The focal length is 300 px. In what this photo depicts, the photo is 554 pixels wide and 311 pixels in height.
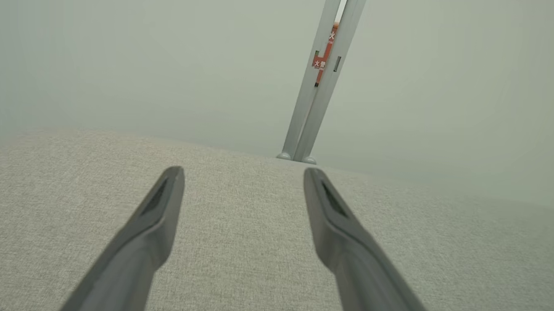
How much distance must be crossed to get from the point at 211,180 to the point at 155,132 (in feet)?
1.448

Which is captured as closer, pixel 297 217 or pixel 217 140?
pixel 297 217

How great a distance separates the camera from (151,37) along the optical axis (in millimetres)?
628

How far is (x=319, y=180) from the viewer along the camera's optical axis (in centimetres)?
10.1

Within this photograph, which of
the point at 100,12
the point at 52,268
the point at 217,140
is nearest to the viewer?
the point at 52,268

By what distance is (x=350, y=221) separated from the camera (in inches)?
3.39

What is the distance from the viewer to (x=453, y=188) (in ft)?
2.989

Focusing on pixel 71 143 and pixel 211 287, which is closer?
pixel 211 287

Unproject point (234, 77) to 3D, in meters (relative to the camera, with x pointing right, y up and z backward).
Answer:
(-0.098, 0.180, -0.693)

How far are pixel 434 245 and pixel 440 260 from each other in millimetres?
26

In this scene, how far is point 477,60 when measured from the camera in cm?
74.6

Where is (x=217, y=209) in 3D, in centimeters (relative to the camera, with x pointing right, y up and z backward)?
(-6.3, -5.7, -31.2)

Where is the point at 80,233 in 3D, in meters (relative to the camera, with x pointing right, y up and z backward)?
(-0.170, -0.068, -0.238)

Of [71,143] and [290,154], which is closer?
[71,143]

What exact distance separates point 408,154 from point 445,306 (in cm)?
61.4

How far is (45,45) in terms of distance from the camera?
60.1cm

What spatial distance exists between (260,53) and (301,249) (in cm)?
50.3

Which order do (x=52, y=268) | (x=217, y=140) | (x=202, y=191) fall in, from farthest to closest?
(x=217, y=140) → (x=202, y=191) → (x=52, y=268)

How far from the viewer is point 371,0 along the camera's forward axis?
0.659 meters

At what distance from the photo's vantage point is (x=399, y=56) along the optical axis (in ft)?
2.365

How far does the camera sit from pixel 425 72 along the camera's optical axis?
745 millimetres

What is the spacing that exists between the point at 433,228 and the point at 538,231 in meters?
0.210

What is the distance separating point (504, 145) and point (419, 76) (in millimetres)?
332
